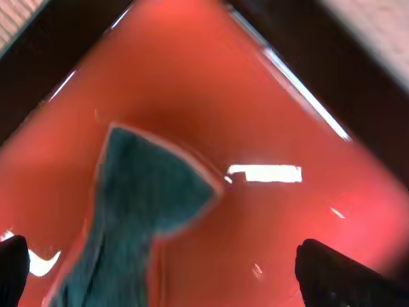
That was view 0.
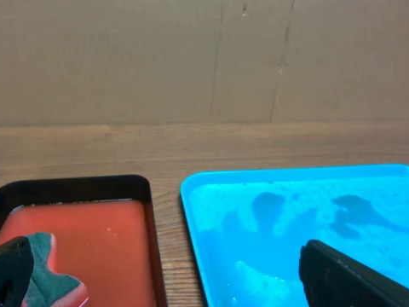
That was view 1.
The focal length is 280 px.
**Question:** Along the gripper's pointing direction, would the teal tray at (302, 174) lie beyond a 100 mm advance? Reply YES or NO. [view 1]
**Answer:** YES

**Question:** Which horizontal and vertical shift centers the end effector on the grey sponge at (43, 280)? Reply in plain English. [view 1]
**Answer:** The offset is 106 mm left and 130 mm down.

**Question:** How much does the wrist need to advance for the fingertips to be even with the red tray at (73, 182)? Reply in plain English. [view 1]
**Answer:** Approx. 228 mm.

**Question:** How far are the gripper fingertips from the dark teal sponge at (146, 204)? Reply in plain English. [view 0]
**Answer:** About 38 mm straight-line.

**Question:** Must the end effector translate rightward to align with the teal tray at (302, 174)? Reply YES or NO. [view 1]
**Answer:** YES

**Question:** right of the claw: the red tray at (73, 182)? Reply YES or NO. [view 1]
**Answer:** NO

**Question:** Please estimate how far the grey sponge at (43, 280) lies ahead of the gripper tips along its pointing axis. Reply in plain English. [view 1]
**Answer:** About 95 mm.

